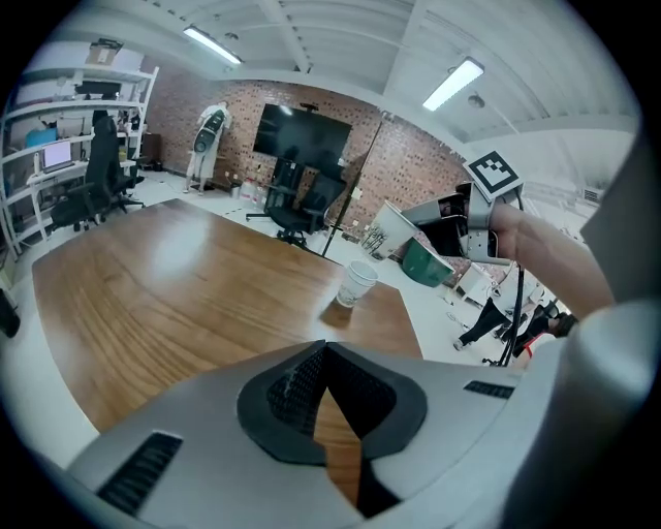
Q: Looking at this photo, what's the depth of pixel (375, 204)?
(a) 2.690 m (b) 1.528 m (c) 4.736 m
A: a
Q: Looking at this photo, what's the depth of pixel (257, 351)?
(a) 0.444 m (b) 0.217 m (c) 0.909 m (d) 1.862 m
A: b
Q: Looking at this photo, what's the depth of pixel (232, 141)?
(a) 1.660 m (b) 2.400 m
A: b
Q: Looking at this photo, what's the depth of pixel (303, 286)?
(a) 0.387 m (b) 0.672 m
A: a
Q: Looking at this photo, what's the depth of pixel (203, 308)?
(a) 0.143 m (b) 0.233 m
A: b
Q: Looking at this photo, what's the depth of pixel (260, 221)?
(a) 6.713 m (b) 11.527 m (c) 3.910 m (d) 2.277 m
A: d
